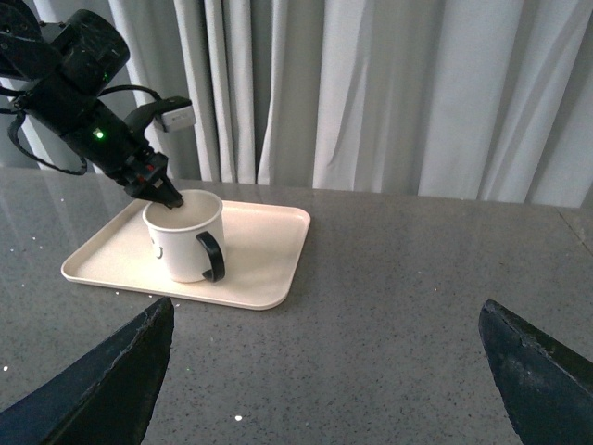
Query: After going 140 millimetres forward, am I still short of the white mug?
Result: yes
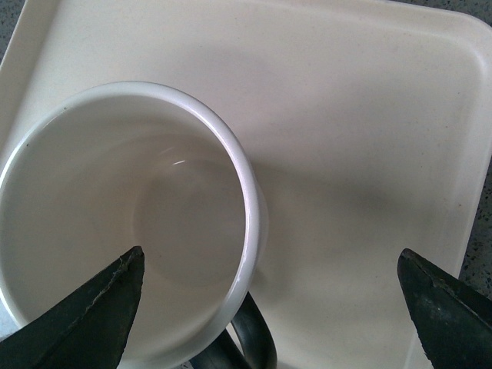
Query: After going 20 millimetres forward, am I still short of the mug?
Result: yes
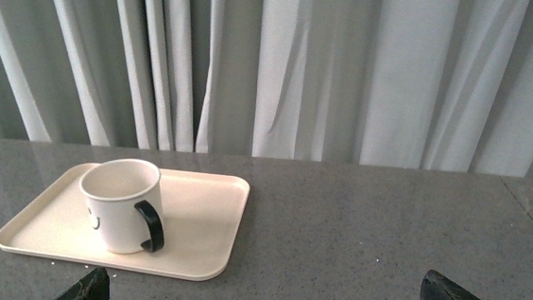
Query: After going 700 millimetres forward, am I still short of the white mug?
Result: no
